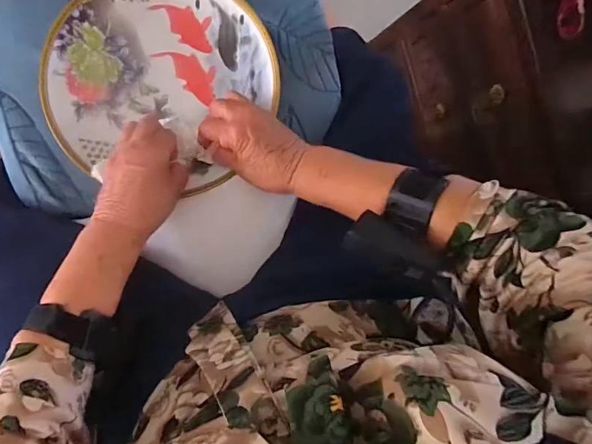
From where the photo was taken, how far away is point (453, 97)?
31.24 inches

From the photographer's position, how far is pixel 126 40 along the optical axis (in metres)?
0.439

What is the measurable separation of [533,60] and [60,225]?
0.649 m

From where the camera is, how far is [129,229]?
34.9 centimetres

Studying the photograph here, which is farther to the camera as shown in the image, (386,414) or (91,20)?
(91,20)

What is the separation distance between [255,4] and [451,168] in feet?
1.731

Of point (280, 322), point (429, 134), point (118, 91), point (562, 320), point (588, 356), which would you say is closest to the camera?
point (588, 356)

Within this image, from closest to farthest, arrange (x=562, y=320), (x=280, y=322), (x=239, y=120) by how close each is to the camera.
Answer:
(x=562, y=320)
(x=280, y=322)
(x=239, y=120)

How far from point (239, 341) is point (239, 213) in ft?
0.540

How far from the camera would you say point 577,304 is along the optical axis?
0.964ft

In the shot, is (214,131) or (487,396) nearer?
(487,396)

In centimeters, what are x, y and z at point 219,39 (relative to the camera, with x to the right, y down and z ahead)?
(-9.2, -21.2, 46.6)

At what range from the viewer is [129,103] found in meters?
0.442

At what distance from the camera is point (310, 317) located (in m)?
0.346

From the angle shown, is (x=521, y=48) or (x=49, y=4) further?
(x=521, y=48)

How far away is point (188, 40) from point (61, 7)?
0.468ft

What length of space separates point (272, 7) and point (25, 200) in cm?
36.1

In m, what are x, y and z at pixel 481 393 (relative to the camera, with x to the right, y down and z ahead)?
(0.086, 0.082, 0.225)

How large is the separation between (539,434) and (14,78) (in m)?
0.528

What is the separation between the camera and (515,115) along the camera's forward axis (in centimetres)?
68.3

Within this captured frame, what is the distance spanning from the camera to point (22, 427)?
257 millimetres

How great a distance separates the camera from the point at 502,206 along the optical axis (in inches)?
13.38

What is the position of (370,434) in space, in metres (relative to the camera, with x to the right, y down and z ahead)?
(0.035, 0.106, 0.227)
